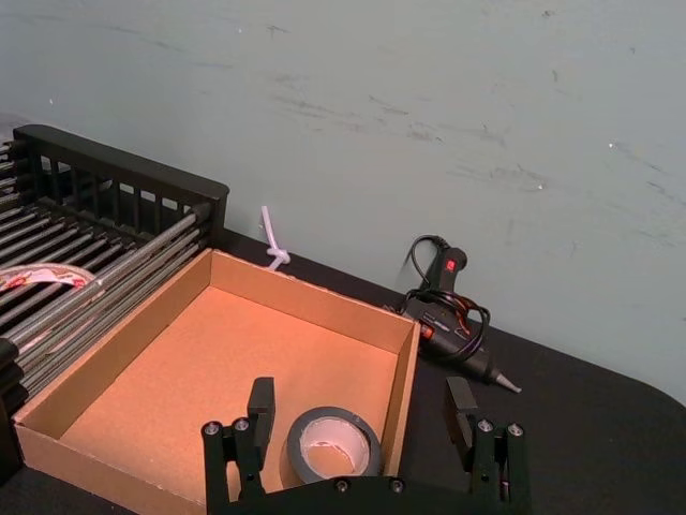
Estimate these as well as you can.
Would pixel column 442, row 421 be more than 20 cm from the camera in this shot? Yep.
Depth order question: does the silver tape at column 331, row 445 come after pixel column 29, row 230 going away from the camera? Nope.
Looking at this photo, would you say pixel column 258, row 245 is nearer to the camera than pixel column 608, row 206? Nope.
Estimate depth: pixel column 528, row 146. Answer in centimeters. 37.5 cm.
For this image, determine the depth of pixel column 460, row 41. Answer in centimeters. 35.3 cm.
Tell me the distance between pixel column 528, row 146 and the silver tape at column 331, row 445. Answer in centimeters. 30.0 cm.
